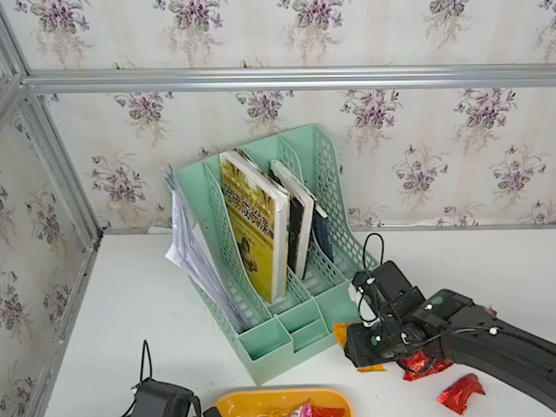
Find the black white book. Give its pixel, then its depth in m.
(300, 202), 0.983 m
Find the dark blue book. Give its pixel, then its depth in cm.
(323, 236), 105.8 cm
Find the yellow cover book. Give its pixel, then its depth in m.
(259, 208), 0.946 m
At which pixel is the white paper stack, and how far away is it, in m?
(186, 249), 0.796 m
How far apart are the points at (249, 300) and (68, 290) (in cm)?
42.5
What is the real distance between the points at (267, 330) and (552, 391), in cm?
55.9
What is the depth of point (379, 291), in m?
0.712
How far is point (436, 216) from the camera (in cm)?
126.9
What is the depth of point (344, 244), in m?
1.165
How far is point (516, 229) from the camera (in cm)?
127.3
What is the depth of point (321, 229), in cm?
104.1
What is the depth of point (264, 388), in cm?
95.8
